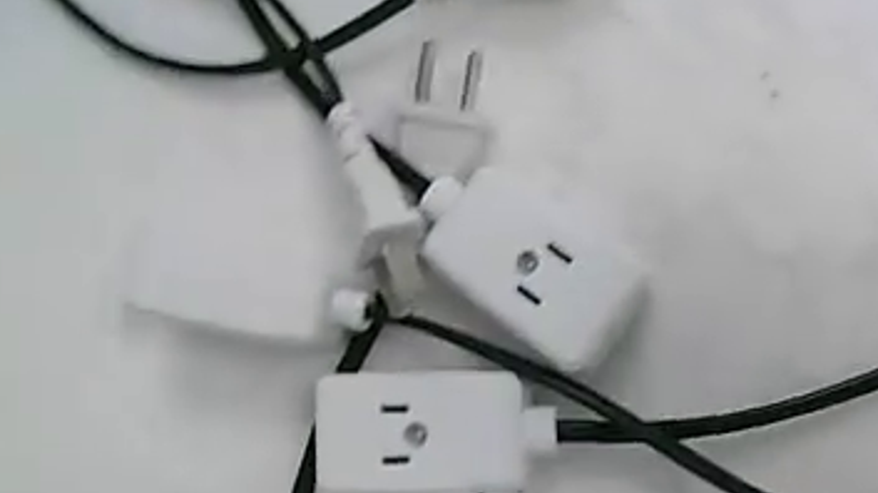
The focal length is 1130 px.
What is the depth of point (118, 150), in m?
0.274
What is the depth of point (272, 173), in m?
0.267
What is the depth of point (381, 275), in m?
0.259
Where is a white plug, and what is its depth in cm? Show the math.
Pixel: (416, 431)
Endpoints: (317, 431), (553, 431)
Size in the image = 553 - 317 = 236 px
True size ≈ 5.3 cm
Depth = focal length · true size / size in the image = 1130 · 5.3 / 236 = 25.4 cm
